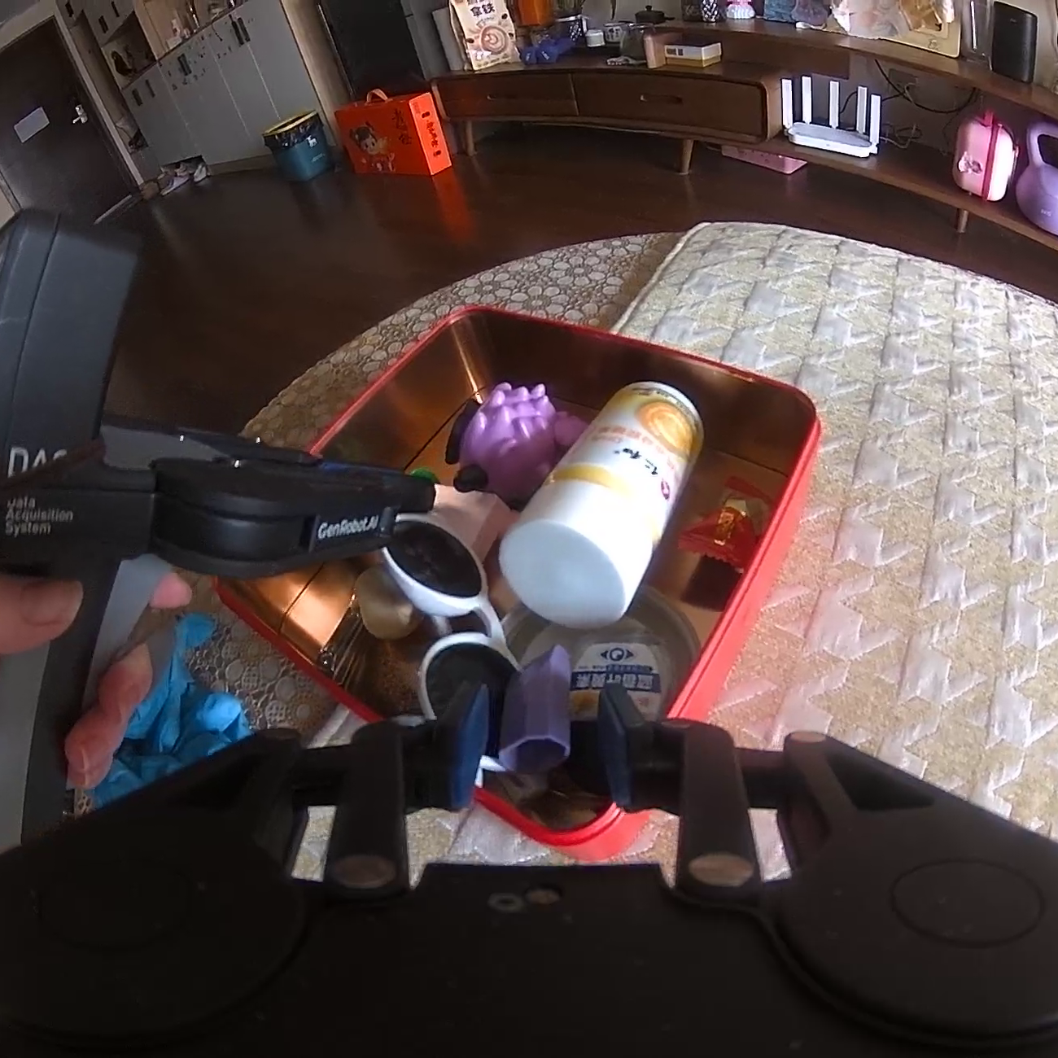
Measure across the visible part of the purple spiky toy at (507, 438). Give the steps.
Real size: about 4.5 cm
Endpoints: (481, 472), (547, 390)
Size in the image = sqrt((547 - 481)^2 + (472 - 390)^2) = 105 px
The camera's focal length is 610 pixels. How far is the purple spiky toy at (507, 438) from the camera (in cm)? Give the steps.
Distance from the camera = focal length * real size / size in the image = 610 * 4.5 / 105 = 26.1 cm
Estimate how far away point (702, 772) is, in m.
0.079
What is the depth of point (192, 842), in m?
0.055
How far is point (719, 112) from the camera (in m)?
1.197
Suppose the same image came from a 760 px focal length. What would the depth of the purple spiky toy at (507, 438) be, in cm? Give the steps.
Distance from the camera = focal length * real size / size in the image = 760 * 4.5 / 105 = 32.6 cm
